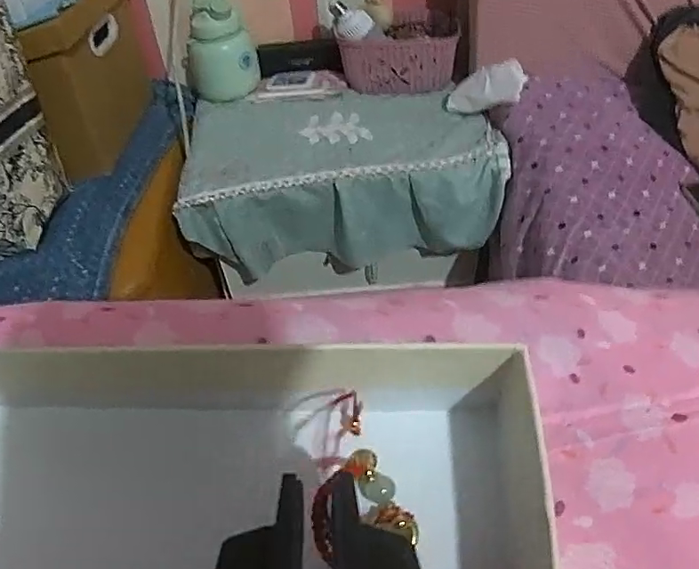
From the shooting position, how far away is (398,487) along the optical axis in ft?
0.476

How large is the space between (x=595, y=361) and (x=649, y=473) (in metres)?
0.042

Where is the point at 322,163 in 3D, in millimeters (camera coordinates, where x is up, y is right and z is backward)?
(166, -36, -737)

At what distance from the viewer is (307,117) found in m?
0.820

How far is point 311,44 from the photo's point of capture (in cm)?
88.7

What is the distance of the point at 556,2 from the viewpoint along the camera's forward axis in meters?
0.709

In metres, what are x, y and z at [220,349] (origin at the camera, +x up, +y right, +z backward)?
(-0.017, -0.034, -0.140)

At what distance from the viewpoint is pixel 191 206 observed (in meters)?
0.711

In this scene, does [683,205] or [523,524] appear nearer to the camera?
[523,524]

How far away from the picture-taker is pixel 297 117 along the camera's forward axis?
81.7cm

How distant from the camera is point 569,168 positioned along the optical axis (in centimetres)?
63.4

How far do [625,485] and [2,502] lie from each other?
195mm

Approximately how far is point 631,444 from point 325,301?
4.41 inches

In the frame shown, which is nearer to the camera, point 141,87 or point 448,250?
point 448,250

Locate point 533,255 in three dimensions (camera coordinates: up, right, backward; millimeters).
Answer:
(38, 221, -635)

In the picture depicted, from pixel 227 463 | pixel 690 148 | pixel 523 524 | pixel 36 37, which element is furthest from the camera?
pixel 690 148

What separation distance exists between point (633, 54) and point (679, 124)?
17.3cm

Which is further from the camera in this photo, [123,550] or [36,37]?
[36,37]

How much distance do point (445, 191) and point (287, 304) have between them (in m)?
0.570

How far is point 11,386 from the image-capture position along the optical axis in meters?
0.155

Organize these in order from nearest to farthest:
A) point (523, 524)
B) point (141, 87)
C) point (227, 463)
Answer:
point (523, 524), point (227, 463), point (141, 87)

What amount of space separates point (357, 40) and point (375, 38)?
0.098 ft

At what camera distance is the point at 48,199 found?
2.085 ft
